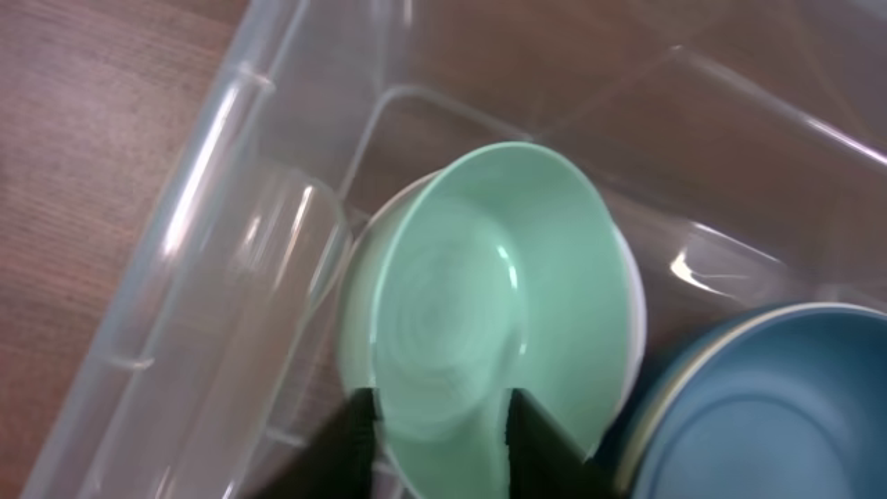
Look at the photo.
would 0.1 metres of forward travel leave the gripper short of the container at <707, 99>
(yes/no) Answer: yes
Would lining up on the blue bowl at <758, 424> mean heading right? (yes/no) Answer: yes
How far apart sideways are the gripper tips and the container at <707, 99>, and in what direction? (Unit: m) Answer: 0.150 metres to the right, roughly.
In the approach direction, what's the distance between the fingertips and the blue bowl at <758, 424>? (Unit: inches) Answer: About 3.5 inches, forward only.
